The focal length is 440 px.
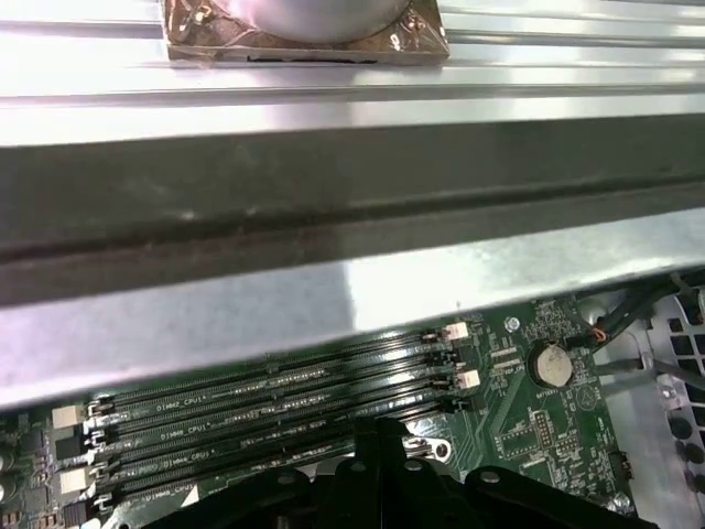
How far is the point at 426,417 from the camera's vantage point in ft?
0.624

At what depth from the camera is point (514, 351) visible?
21.2 cm

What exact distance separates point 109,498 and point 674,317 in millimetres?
286

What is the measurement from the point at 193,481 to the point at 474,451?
4.69 inches

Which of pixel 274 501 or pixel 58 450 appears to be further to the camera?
pixel 58 450

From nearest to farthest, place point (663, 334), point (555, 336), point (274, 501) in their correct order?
point (274, 501) → point (555, 336) → point (663, 334)

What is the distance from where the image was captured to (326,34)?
9.15 inches

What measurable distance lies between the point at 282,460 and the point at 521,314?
0.433 ft

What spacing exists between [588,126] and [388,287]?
3.0 cm

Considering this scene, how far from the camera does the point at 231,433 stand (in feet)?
0.553

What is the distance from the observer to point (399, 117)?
9.96 inches

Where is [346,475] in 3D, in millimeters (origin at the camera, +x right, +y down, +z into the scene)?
(-1, 49, 104)

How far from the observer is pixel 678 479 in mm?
239

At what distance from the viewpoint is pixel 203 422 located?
0.545 feet

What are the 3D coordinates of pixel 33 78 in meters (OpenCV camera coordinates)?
(-0.146, -0.088, 0.200)

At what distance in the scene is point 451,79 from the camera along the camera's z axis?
268 mm

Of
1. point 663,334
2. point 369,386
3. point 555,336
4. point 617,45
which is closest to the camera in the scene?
point 369,386

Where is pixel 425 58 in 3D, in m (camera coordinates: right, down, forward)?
(0.045, -0.125, 0.258)

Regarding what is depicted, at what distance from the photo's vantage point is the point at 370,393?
0.185 m

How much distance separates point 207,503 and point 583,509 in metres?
0.077

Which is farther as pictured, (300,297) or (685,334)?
(685,334)

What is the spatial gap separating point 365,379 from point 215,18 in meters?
0.194

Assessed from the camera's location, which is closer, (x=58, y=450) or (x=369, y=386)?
(x=58, y=450)
